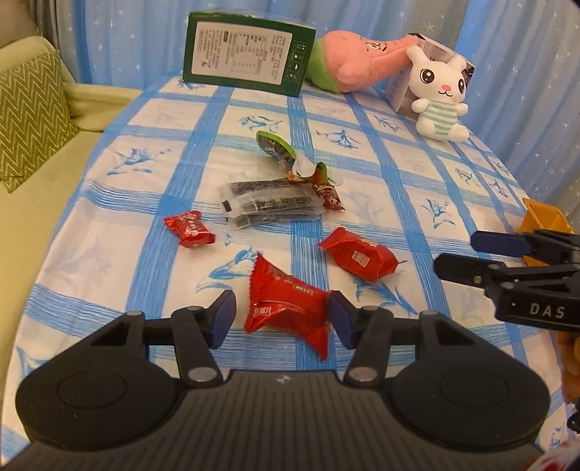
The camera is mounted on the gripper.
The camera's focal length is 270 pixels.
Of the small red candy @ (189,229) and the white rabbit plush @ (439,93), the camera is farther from the white rabbit plush.
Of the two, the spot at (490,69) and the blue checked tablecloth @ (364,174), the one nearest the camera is the blue checked tablecloth @ (364,174).
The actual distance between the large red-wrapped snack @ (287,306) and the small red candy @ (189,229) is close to 9.3 cm.
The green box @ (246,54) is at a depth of 35.8 cm.
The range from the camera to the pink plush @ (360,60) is 41.4 cm.
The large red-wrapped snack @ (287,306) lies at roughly 14.3 cm from the camera.
